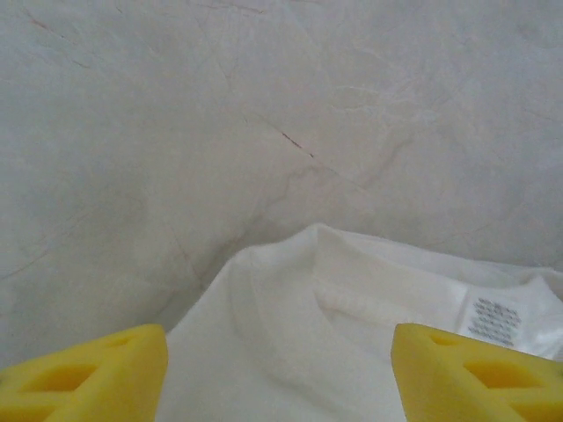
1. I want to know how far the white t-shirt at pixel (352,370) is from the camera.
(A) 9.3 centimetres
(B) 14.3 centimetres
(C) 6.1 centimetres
B
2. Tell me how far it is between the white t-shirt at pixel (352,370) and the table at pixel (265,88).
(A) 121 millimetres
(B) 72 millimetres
A
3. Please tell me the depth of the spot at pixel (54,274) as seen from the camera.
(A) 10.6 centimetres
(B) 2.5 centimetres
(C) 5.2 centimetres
A
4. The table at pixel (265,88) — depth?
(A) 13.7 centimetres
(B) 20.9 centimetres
A
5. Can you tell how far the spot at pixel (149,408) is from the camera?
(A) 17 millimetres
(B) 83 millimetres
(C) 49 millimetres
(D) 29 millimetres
B
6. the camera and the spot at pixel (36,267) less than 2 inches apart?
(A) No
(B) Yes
A
